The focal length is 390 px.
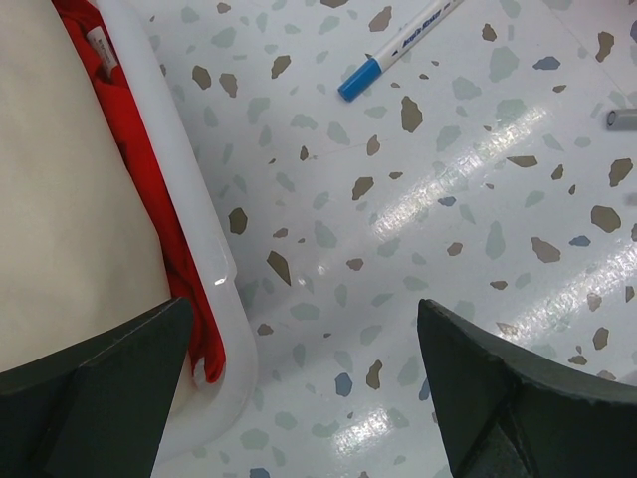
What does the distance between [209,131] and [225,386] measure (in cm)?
19.1

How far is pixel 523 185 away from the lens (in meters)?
0.248

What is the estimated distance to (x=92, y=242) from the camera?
0.526 feet

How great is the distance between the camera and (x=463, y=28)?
0.848 feet

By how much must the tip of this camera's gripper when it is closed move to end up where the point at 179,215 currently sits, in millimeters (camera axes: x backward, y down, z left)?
(-27, -36, 57)

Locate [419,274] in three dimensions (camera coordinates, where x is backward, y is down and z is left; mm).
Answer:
(-257, 21, -63)

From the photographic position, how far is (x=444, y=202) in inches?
10.09

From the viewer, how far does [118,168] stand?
17.7 cm

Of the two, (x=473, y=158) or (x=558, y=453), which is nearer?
(x=558, y=453)

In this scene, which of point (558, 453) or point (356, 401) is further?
point (356, 401)

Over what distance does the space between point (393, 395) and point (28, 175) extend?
9.16 inches

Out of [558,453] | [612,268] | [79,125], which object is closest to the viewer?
[558,453]

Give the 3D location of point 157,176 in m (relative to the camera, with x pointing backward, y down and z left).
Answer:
(-0.187, -0.032, 0.081)

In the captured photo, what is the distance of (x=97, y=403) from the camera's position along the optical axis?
0.085 meters

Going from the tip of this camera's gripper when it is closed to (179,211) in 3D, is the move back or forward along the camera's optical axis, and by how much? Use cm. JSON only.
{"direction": "forward", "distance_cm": 2.6}

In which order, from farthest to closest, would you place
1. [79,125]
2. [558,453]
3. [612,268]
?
[612,268]
[79,125]
[558,453]

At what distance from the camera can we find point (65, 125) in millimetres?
162

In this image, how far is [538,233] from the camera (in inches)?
9.67

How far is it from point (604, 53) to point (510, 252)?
0.139 m

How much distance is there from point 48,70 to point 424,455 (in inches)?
11.57

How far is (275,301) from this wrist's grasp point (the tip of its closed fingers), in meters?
0.128

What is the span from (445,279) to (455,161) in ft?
0.255

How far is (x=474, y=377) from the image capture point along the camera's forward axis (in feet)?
0.305

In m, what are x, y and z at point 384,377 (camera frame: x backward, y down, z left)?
(-0.258, 0.090, -0.040)

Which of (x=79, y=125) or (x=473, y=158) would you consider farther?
(x=473, y=158)

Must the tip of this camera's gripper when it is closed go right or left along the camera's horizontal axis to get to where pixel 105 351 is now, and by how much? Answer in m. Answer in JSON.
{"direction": "left", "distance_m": 0.044}

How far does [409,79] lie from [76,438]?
262mm
